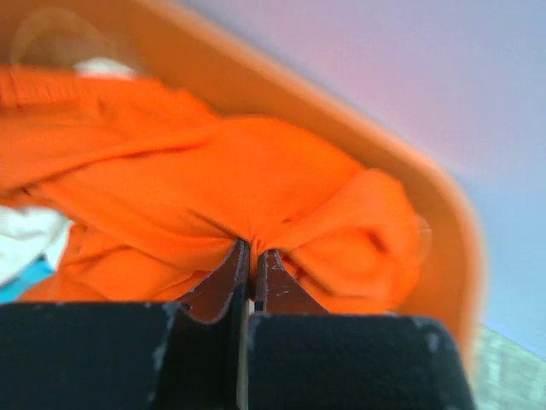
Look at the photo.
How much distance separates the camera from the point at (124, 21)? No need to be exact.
22 centimeters

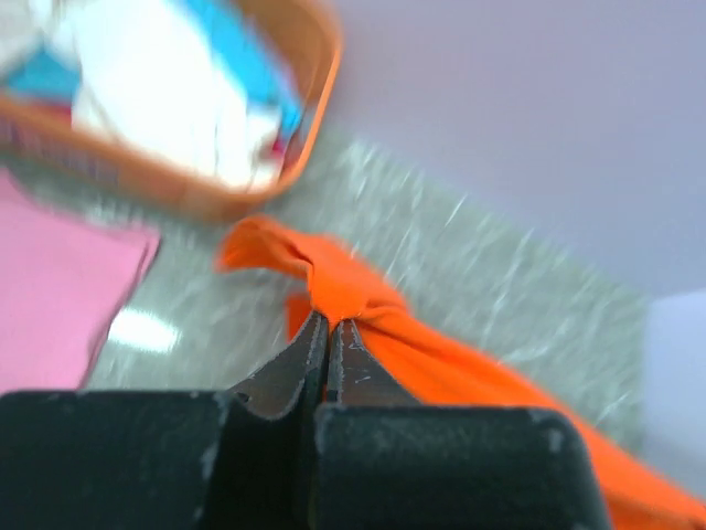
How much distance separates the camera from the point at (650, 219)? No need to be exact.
68 centimeters

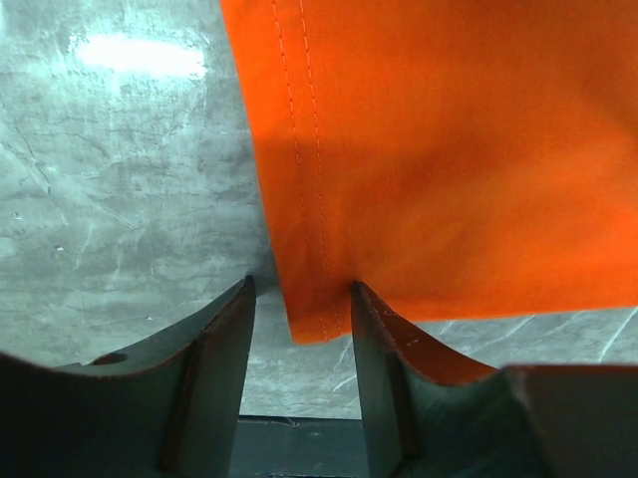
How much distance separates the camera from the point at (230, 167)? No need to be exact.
12 centimeters

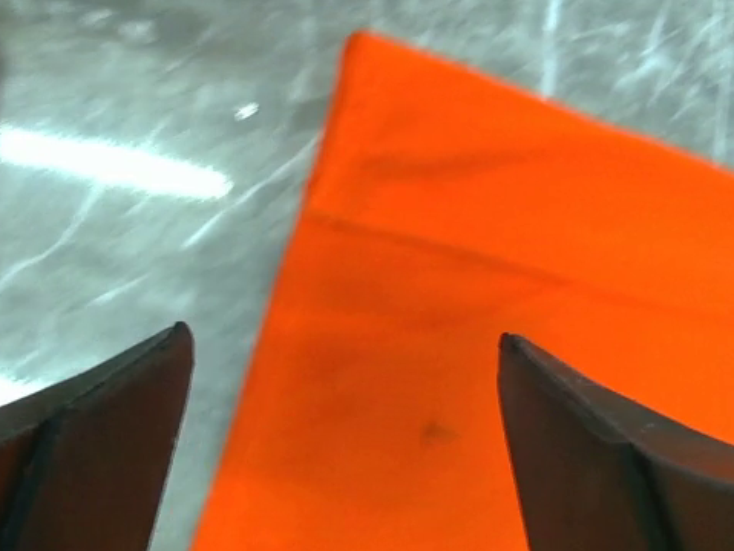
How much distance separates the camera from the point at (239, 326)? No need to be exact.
28 centimeters

